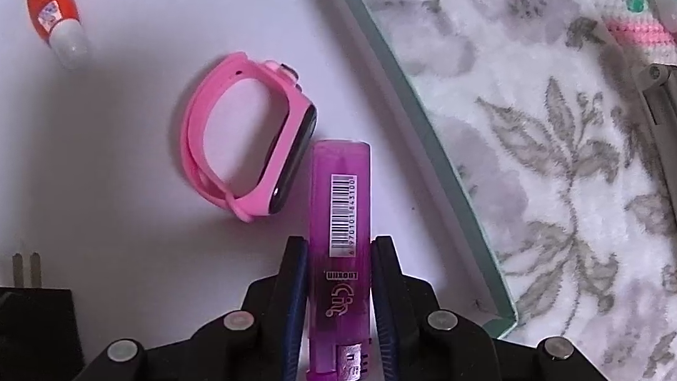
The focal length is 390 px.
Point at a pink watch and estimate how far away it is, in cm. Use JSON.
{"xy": [266, 198], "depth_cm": 13.2}
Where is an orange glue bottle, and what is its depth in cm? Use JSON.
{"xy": [54, 17], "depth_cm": 15.3}
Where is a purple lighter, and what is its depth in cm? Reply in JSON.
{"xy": [339, 164], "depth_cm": 12.5}
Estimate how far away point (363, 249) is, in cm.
11.7
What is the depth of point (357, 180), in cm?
12.3
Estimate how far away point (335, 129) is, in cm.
16.3
